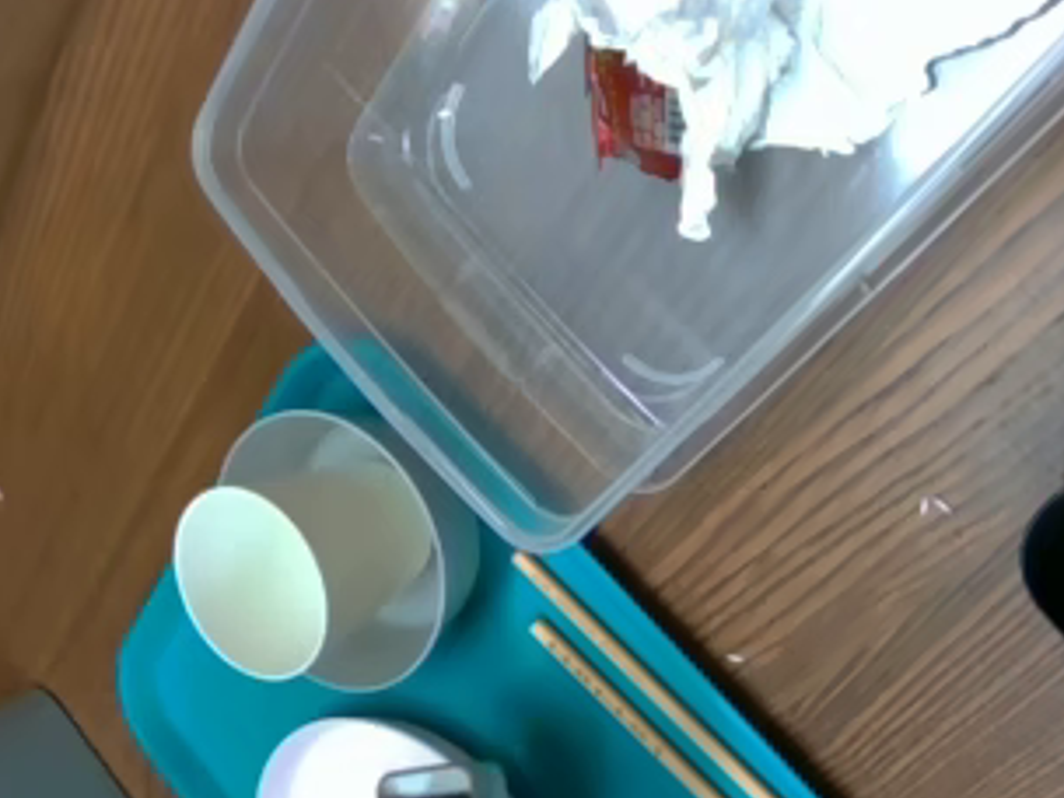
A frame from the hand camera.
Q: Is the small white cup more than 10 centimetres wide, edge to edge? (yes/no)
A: No.
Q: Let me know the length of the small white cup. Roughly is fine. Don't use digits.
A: Ten centimetres.
